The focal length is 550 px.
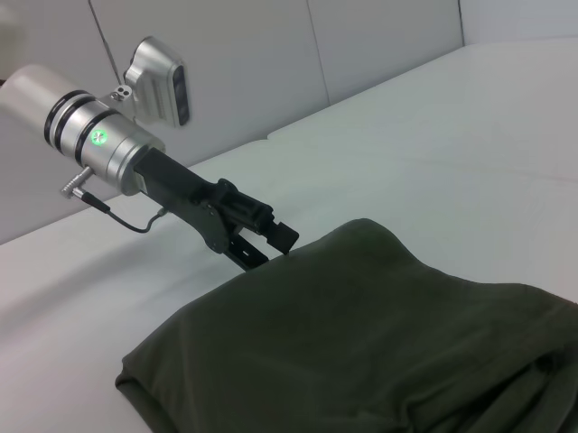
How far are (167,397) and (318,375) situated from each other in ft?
0.343

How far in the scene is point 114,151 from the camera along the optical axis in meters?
0.489

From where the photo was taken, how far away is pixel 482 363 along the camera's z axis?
323 millimetres

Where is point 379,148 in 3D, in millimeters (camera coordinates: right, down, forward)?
(121, -98, 772)

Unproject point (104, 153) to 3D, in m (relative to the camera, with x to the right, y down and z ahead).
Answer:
(-0.169, -0.057, 0.490)

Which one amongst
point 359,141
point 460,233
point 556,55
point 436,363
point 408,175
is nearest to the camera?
point 436,363

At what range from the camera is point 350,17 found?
1.089 m

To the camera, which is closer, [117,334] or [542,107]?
[117,334]

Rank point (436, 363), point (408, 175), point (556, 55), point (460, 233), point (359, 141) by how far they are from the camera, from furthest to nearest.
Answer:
point (556, 55) > point (359, 141) > point (408, 175) > point (460, 233) > point (436, 363)

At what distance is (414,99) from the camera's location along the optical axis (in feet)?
3.178

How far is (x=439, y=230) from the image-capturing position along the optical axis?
0.506m

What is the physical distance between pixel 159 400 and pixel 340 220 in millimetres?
281

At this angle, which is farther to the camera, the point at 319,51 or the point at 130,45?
the point at 319,51

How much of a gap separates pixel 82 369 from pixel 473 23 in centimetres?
110.0

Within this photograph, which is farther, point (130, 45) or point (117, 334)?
point (130, 45)

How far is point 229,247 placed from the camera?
508 mm

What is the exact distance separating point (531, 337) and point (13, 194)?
750 millimetres

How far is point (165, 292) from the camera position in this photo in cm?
54.3

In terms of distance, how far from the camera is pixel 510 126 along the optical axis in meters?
0.709

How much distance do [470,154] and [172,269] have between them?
37.2cm

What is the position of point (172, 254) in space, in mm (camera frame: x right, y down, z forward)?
(-138, 42, 626)

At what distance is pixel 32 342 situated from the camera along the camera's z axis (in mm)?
517

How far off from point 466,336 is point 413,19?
971mm
